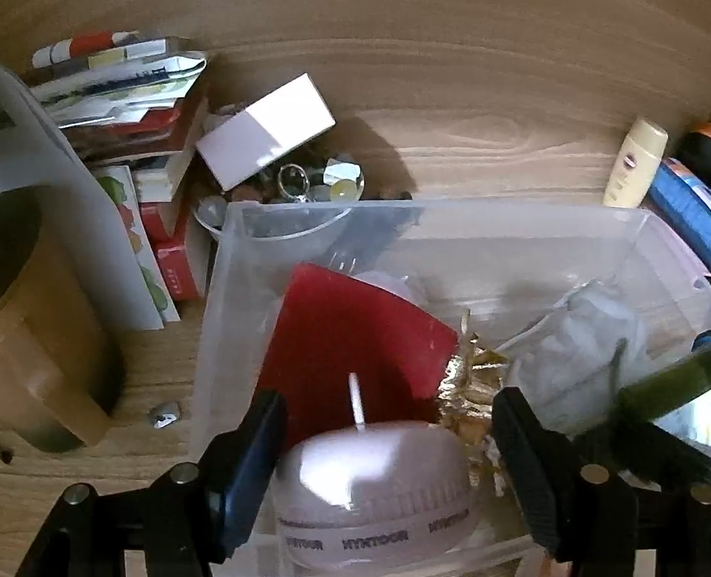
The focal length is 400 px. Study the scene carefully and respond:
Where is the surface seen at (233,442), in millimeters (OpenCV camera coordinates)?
(-30, 37, 87)

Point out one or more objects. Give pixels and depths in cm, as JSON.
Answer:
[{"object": "pink round case", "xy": [374, 494], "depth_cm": 8.5}]

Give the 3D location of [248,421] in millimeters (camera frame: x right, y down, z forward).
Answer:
(-28, 34, 95)

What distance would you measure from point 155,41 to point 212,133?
0.067 metres

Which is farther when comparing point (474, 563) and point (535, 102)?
point (535, 102)

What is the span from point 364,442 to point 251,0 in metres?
0.249

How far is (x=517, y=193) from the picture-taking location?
13.32 inches

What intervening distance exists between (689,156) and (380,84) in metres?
0.317

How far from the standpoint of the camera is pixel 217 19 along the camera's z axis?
0.649 feet

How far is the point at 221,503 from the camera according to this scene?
0.069 meters

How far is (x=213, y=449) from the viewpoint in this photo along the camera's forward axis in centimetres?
8.5

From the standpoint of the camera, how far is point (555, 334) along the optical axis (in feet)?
0.465

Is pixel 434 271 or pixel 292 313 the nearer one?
pixel 292 313

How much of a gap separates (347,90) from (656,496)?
0.277m

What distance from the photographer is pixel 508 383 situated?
0.143 meters

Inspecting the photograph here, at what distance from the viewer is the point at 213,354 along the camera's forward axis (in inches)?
4.83

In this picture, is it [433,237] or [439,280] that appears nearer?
[433,237]

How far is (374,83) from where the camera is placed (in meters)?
0.252
